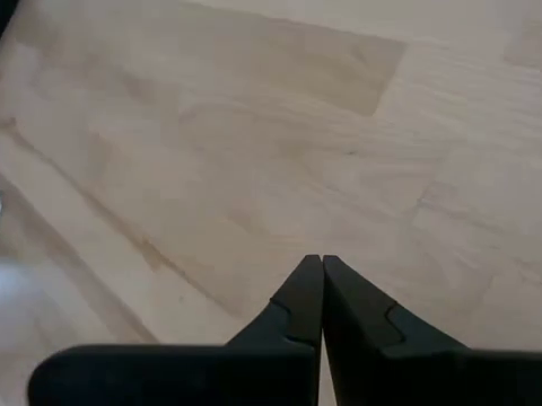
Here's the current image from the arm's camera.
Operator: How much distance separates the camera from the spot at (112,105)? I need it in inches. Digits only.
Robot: 13.4
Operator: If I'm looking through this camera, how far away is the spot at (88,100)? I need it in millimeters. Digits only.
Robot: 363
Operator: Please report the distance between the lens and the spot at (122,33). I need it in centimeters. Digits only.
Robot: 36.1
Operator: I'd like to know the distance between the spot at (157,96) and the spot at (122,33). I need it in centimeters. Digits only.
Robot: 10.5
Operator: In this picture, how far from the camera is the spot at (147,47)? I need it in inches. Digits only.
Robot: 13.1
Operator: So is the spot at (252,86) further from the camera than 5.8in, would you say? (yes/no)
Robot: Yes
